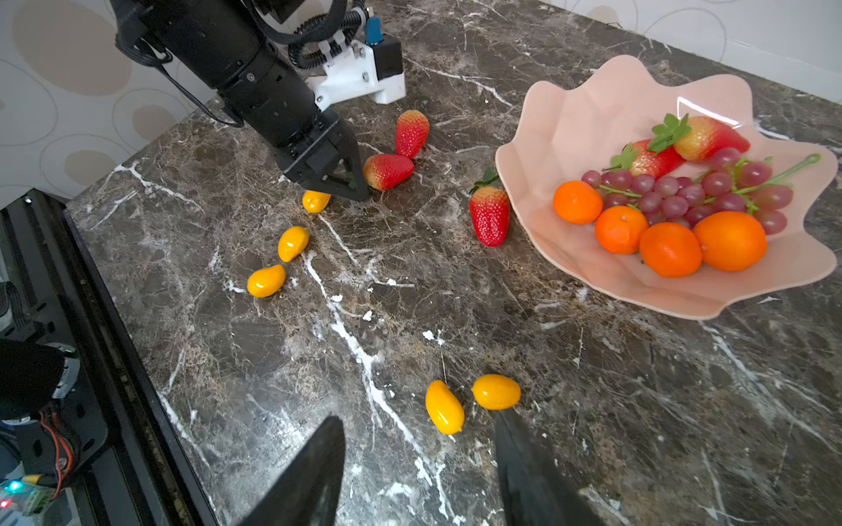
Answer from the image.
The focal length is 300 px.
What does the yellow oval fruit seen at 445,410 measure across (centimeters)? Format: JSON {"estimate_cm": 2.4}
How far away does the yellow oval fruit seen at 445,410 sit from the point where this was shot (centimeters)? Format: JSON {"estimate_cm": 23.3}
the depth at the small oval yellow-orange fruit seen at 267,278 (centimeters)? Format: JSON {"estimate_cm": 30.2}
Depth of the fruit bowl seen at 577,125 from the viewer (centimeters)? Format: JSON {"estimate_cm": 31.7}
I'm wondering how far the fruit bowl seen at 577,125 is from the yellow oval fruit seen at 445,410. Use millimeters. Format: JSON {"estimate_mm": 300}
